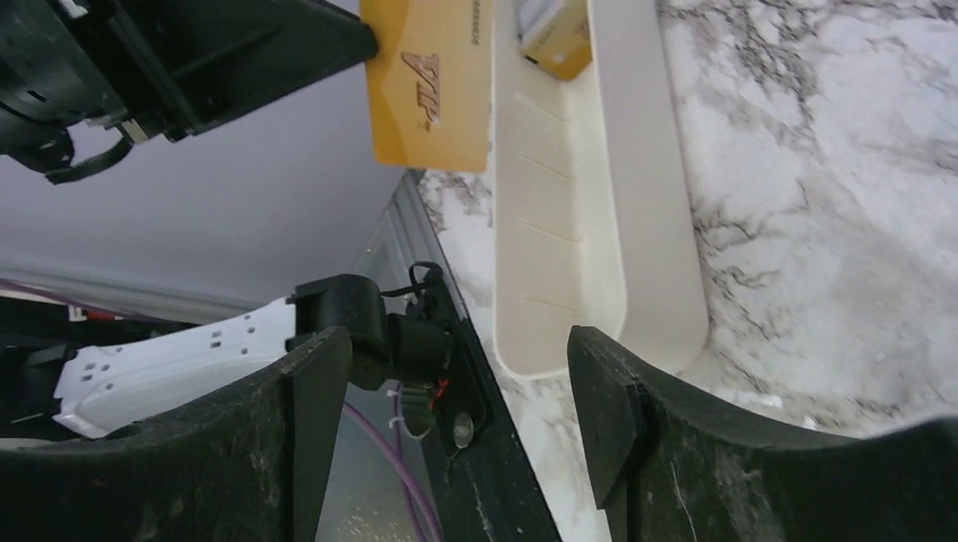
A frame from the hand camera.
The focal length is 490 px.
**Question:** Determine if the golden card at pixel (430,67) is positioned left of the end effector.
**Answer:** yes

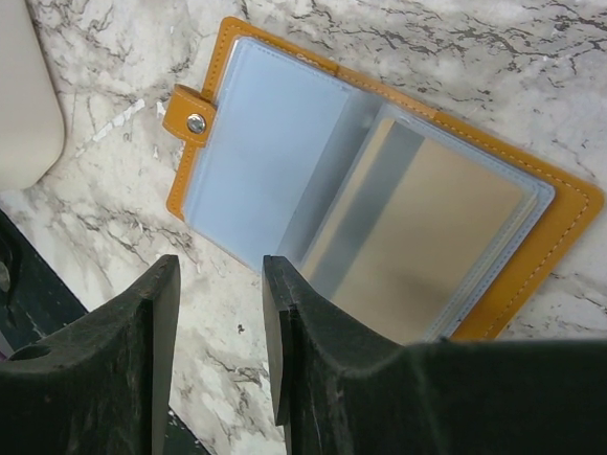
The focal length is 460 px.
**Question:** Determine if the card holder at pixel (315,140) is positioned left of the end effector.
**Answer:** no

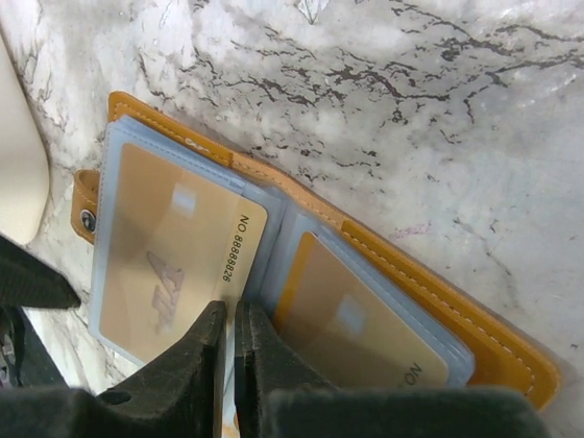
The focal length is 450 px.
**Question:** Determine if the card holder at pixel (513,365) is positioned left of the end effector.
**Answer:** no

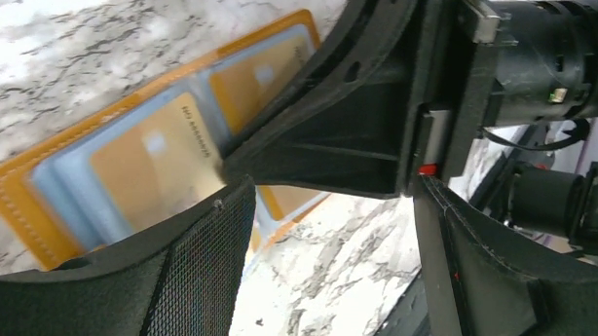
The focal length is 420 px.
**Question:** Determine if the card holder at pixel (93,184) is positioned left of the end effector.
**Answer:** yes

